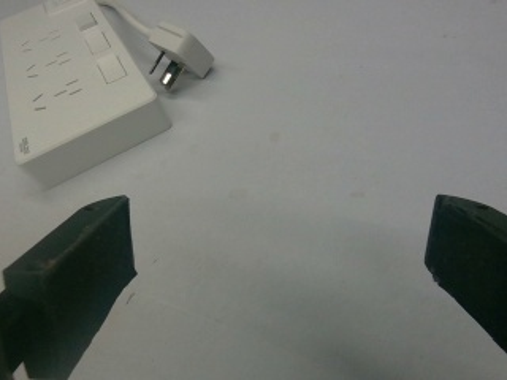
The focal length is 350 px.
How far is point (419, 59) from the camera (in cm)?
20.8
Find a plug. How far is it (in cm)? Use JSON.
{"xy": [181, 46], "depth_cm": 21.3}
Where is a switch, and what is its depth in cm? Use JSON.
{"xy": [110, 67], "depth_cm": 22.4}
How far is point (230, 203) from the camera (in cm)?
16.8
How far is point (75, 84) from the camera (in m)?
0.22
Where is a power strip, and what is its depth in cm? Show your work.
Position in the image: (84, 106)
Edges: (10, 111), (127, 53)
Span in the image = √((127 − 10)² + (111 − 53)²) = 131 px
True span ≈ 8.2 cm
Distance = focal length × true span / span in the image = 350 × 8.2 / 131 = 21.9 cm
